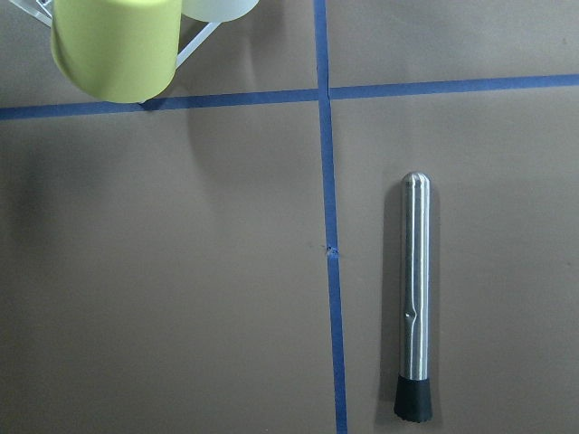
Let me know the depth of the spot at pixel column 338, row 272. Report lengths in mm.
366 millimetres, roughly.
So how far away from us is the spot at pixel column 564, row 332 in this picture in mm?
Somewhere near 373 millimetres.
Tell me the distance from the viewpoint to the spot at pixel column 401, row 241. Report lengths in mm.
I'd say 362 millimetres.
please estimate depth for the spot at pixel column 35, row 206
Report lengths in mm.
About 357 millimetres.
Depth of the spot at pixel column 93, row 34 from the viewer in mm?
The depth is 218 millimetres.
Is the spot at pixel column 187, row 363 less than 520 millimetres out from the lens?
Yes
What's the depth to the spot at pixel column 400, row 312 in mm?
Close to 364 millimetres.
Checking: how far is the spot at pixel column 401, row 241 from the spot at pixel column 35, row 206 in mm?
Around 313 millimetres, point to point.
